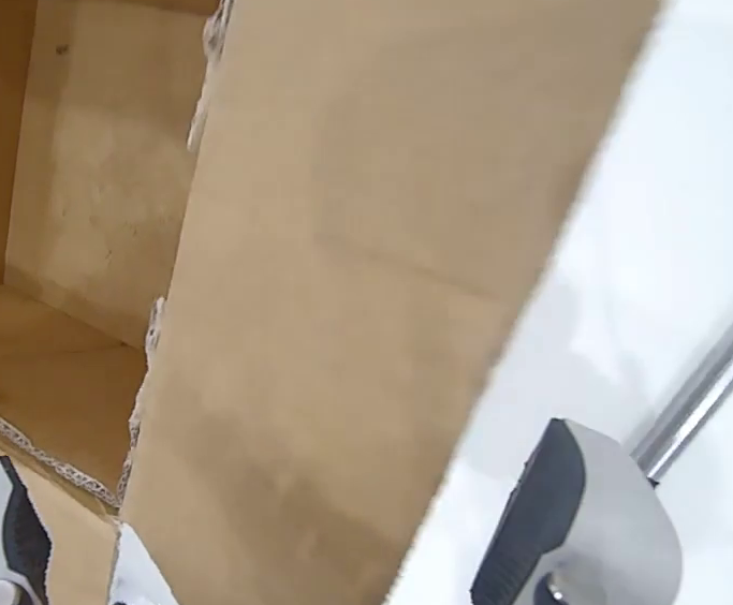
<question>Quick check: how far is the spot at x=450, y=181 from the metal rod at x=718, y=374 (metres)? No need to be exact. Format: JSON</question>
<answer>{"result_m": 0.21}</answer>
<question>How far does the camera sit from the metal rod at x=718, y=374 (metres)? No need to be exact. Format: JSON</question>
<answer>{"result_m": 0.26}</answer>
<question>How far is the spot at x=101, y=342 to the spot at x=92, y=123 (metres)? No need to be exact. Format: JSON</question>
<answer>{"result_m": 0.16}</answer>
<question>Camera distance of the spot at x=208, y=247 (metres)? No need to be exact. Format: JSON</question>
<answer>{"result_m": 0.16}</answer>
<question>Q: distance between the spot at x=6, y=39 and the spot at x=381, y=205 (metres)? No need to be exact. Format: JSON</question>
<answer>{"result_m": 0.39}</answer>
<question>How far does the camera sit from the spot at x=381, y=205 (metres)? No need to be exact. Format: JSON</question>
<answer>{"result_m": 0.13}</answer>
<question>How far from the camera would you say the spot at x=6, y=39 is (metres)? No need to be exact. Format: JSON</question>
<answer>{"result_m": 0.37}</answer>
